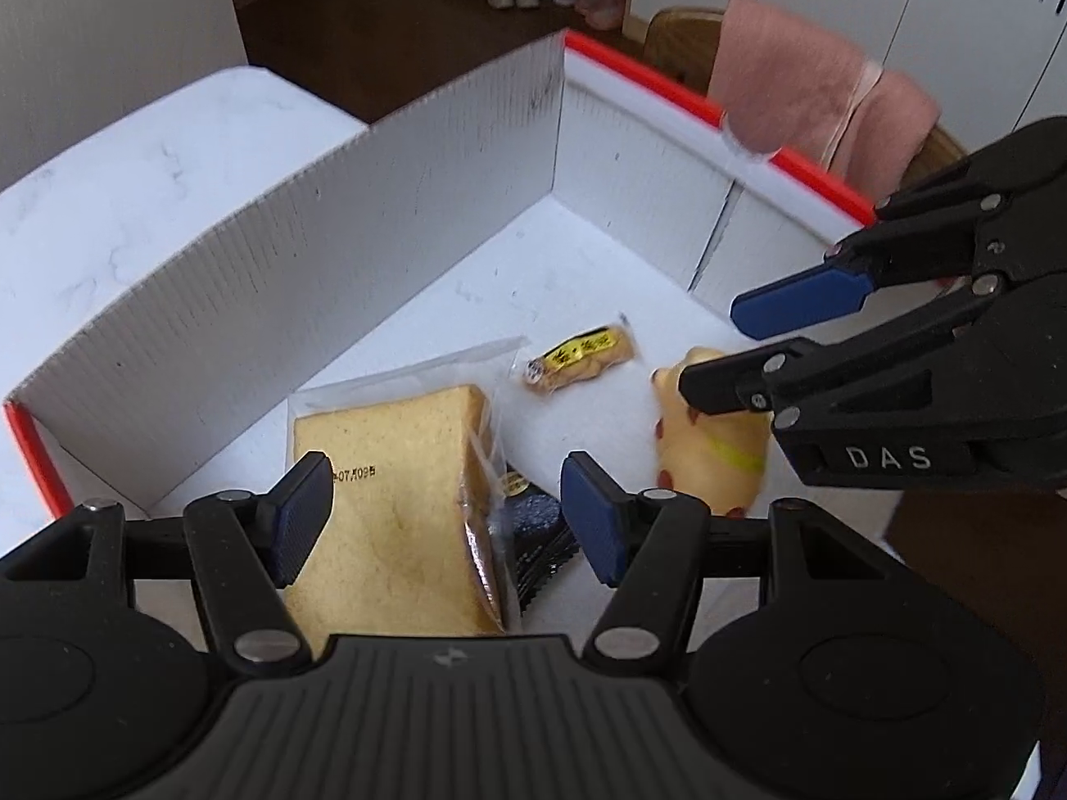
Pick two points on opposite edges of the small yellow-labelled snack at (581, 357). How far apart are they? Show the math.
Real size ≈ 5.4 cm
Edge pixels: (522, 377), (633, 340)
Size in the image = √((633 - 522)² + (377 - 340)²) = 117 px
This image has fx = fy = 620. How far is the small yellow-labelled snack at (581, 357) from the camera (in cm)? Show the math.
Distance = focal length · real size / size in the image = 620 · 5.4 / 117 = 28.6 cm
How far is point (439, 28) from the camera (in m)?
1.898
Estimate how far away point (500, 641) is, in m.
0.060
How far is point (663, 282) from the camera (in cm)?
31.1
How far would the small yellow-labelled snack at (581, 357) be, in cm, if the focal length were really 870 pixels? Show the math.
Distance = focal length · real size / size in the image = 870 · 5.4 / 117 = 40.2 cm
